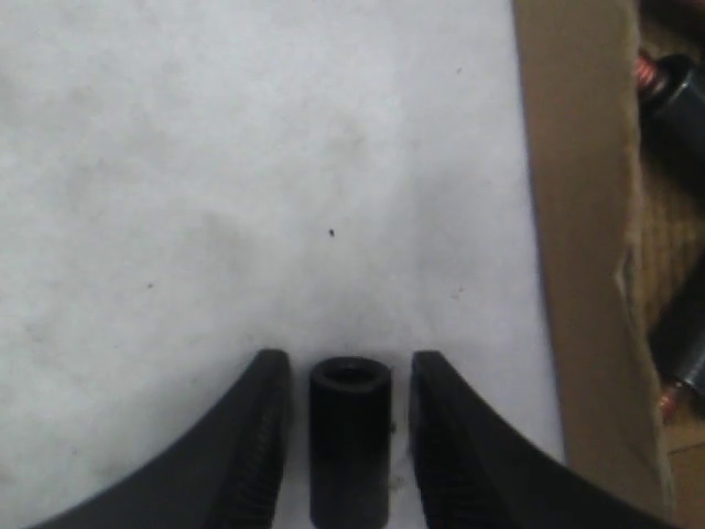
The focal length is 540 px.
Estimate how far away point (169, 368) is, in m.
0.115
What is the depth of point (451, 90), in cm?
11.8
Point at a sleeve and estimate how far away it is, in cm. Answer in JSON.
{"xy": [350, 442], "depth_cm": 11.0}
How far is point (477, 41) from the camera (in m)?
0.117
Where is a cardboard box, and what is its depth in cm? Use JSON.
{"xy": [573, 244], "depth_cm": 11.0}
